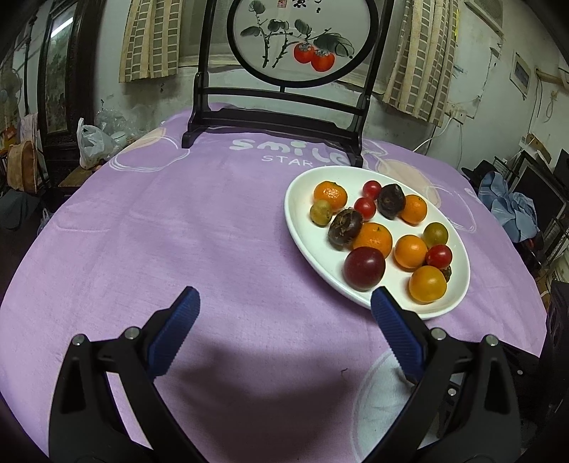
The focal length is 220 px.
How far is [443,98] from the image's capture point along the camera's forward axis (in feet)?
2.21

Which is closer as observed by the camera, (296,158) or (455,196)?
(296,158)

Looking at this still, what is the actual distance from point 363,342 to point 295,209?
15.6 centimetres

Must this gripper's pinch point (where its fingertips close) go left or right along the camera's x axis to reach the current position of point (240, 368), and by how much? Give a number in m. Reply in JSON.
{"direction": "left", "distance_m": 0.032}

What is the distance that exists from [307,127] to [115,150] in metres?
0.94

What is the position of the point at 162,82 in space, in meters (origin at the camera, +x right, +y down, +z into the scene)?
(-0.626, -0.738, 0.815)

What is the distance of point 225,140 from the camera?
15.87 inches

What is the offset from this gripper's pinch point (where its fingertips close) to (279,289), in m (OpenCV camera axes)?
(-0.004, 0.021, 0.057)

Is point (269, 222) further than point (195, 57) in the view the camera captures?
No

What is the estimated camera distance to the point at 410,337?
6.6 centimetres

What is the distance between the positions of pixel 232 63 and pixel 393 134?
2.894 ft

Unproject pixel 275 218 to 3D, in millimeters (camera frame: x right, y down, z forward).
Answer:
(-10, -9, 254)

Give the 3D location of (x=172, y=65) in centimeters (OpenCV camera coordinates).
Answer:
(-51.2, -73.6, 70.2)

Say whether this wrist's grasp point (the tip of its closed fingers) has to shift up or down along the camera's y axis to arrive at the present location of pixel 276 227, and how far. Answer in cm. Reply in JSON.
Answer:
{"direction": "up", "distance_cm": 3.3}

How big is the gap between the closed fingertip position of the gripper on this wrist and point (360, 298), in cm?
6.5

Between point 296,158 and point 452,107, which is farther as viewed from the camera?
point 452,107

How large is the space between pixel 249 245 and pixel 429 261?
0.19 metres

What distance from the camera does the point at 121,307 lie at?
0.453 ft

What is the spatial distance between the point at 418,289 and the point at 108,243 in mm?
316

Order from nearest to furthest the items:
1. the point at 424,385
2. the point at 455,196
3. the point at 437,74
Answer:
the point at 424,385
the point at 455,196
the point at 437,74

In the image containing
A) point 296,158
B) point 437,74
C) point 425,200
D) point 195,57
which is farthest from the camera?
point 195,57

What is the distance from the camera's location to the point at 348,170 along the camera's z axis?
323 mm

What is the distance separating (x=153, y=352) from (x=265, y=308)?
0.12m

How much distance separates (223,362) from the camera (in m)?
0.13

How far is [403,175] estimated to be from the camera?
16.03 inches

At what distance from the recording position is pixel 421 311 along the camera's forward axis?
0.542ft

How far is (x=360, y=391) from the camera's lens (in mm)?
127
